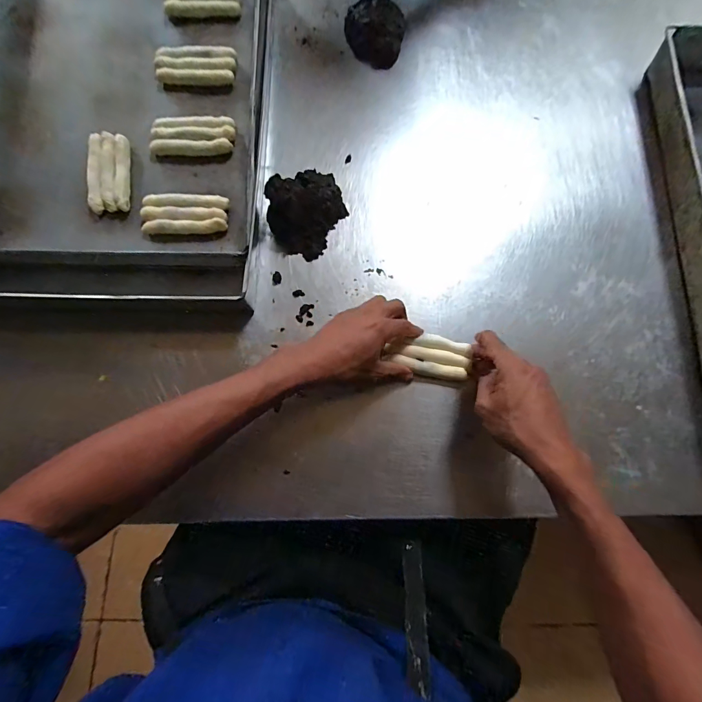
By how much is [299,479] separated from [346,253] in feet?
0.97

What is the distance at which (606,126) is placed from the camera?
1.841ft

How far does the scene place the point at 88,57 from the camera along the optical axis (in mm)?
523

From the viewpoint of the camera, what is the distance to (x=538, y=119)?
0.56 m

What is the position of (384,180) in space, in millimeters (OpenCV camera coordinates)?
(49, -244, 529)

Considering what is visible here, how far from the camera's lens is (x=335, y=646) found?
0.37 m

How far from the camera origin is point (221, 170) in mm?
496

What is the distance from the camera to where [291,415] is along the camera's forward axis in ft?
1.47

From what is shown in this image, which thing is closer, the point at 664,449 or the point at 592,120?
the point at 664,449

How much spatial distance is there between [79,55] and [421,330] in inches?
24.36

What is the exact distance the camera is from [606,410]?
1.487ft

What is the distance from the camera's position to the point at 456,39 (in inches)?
23.61

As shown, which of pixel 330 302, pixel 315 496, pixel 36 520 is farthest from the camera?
pixel 330 302

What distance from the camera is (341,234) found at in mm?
507

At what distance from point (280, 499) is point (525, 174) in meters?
0.56

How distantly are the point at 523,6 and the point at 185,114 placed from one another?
0.57m

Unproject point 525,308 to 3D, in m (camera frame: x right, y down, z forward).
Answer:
(0.233, -0.057, 0.492)

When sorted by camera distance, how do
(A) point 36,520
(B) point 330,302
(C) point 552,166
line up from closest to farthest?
1. (A) point 36,520
2. (B) point 330,302
3. (C) point 552,166

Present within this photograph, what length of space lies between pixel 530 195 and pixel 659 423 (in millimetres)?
346

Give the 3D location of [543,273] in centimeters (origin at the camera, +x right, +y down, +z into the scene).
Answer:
(26.3, -10.7, 50.5)

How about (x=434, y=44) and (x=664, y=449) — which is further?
(x=434, y=44)

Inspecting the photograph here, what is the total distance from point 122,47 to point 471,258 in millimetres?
578

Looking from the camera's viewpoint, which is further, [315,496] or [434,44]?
[434,44]
